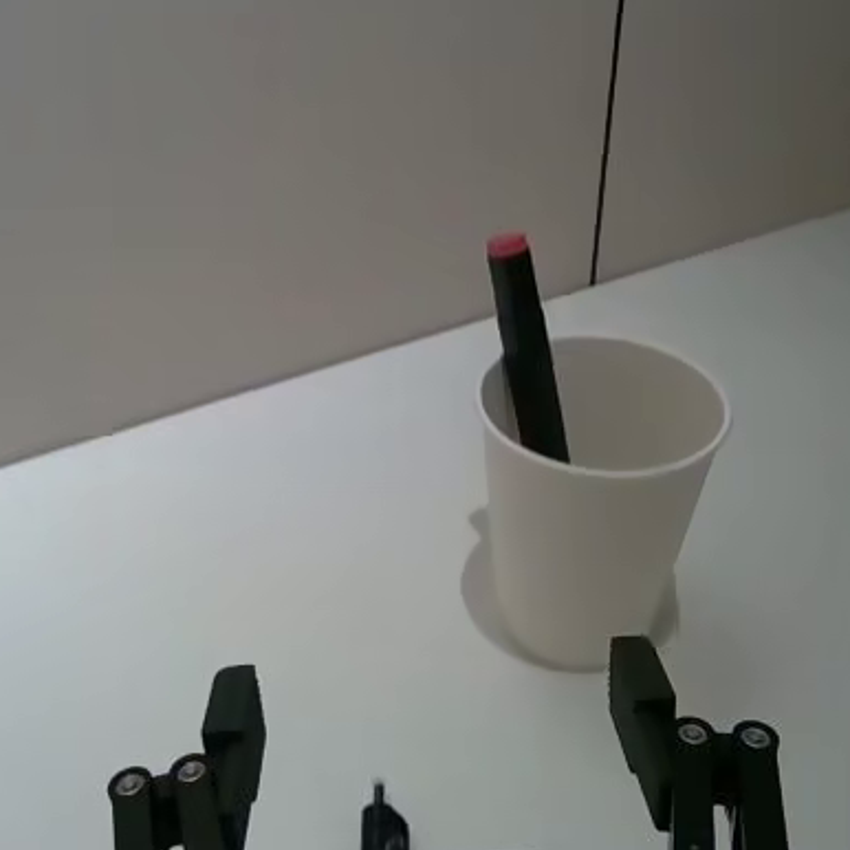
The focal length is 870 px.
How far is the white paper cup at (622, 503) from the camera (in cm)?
27.3
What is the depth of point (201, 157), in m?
0.380
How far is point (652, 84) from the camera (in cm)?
48.5
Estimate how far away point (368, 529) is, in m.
0.361
